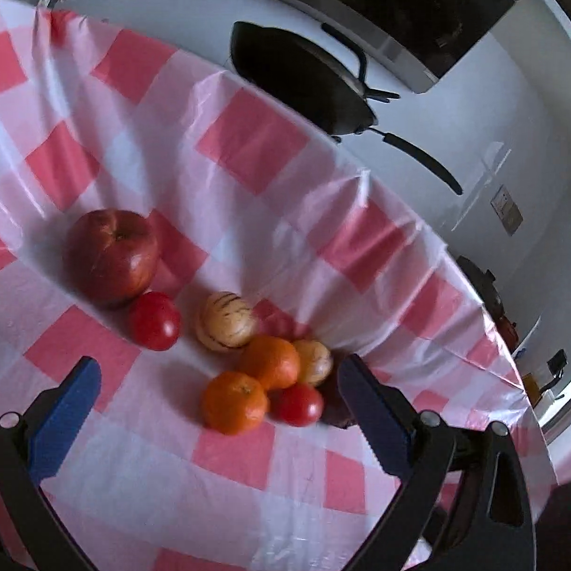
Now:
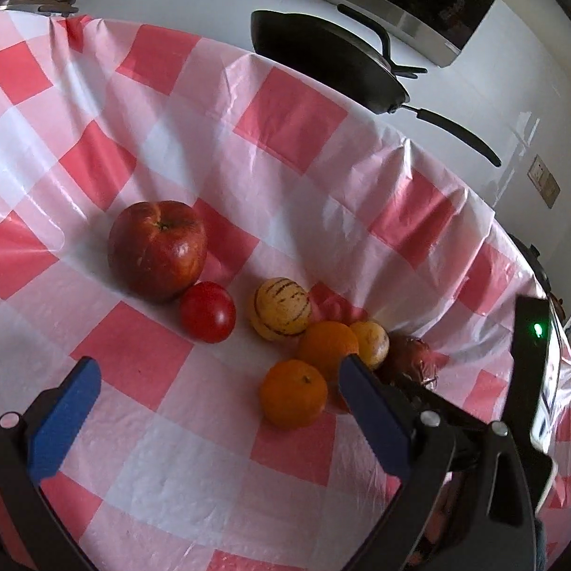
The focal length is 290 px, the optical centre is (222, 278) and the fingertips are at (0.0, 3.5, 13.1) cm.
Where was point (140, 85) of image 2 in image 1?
[111, 91]
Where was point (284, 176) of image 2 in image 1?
[239, 196]
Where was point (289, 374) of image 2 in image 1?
[230, 384]
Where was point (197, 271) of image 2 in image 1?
[147, 281]
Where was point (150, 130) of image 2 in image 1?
[115, 137]
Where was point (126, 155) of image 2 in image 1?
[90, 159]
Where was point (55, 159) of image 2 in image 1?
[21, 156]
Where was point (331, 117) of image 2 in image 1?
[292, 142]
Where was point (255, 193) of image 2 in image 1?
[209, 209]
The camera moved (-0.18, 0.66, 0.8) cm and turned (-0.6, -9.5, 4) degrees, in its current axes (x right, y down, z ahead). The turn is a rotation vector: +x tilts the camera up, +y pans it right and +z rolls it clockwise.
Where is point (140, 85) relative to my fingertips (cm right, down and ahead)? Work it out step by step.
Same point in image 1: (111, 91)
Lens distortion: too large to triangulate
Depth by eye ≈ 17.4 cm
Right of the camera ≈ -6.1 cm
Down from the camera ≈ -14.3 cm
From the fingertips = (right, down, depth) - fingertips = (-6.1, -14.3, 17.4) - (0.0, 3.5, 13.1) = (-6.1, -17.8, 4.3) cm
Is that point where the fingertips would close? no
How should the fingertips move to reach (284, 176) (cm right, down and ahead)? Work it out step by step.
Same point in image 1: (239, 196)
Lens distortion: too large to triangulate
Depth by eye ≈ 18.1 cm
Right of the camera ≈ 4.1 cm
Down from the camera ≈ -6.7 cm
From the fingertips = (right, down, depth) - fingertips = (4.1, -6.7, 18.1) - (0.0, 3.5, 13.1) = (4.1, -10.2, 5.0) cm
Is that point where the fingertips would close? no
